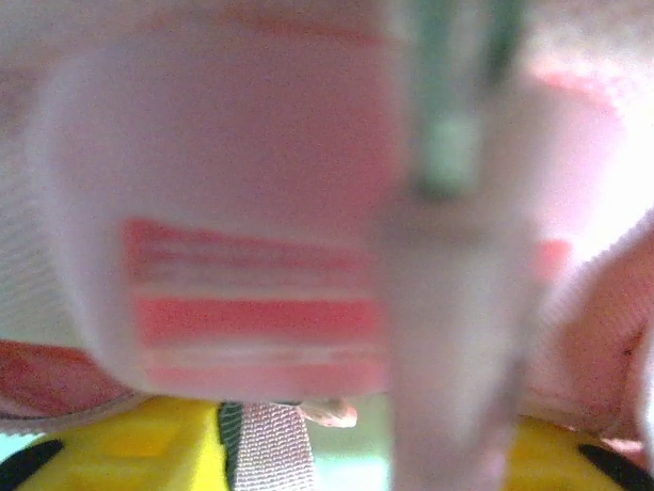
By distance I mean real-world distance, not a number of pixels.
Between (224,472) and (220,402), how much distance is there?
0.017 meters

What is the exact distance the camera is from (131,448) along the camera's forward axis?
0.071 metres

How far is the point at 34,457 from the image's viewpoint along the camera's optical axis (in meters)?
0.059

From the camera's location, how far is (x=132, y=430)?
2.78 inches

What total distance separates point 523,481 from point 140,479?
5.3 cm

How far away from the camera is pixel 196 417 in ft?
0.240

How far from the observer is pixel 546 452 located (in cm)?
6.4

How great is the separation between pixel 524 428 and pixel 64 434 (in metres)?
0.077

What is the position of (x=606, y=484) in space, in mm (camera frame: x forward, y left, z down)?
(56, -37, 32)

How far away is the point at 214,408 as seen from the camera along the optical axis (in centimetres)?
8.0

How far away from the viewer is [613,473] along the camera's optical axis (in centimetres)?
5.8

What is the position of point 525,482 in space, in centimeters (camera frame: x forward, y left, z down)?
(5.9, -2.8, 3.3)

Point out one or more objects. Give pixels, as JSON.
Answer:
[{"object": "webbing strap", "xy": [269, 453]}]

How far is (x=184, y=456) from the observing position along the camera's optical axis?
0.063 m
